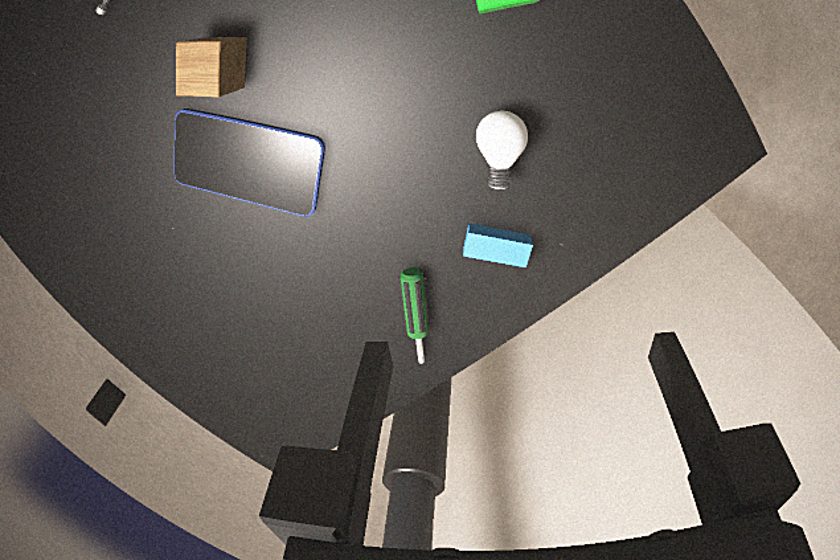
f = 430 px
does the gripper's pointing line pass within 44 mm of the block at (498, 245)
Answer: No.
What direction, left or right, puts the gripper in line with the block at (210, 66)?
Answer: Left.
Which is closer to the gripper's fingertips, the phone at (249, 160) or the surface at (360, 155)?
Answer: The surface at (360, 155).
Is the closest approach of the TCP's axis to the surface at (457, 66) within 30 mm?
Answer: No.
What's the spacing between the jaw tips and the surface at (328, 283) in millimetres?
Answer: 320 mm.
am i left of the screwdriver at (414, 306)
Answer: No.
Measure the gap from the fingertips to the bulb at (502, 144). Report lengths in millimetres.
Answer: 204 mm.
